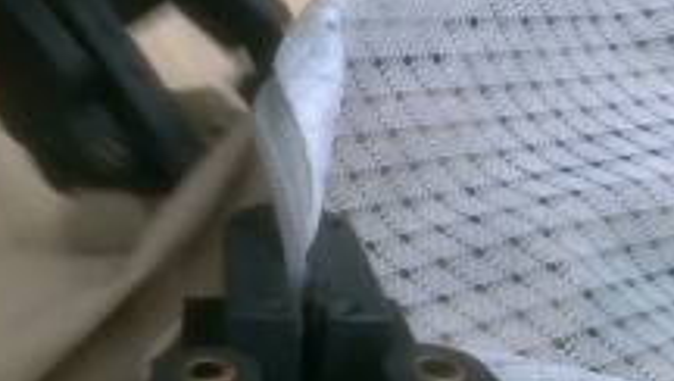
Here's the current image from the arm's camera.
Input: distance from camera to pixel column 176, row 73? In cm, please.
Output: 25.3 centimetres.
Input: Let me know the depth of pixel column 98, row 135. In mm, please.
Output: 138 millimetres.
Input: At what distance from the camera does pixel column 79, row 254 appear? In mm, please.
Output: 211 millimetres.
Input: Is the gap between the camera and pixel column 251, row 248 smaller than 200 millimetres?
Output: Yes.
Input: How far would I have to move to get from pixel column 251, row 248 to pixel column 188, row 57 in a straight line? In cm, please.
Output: 18.1 centimetres.
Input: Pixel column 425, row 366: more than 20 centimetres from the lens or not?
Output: No.
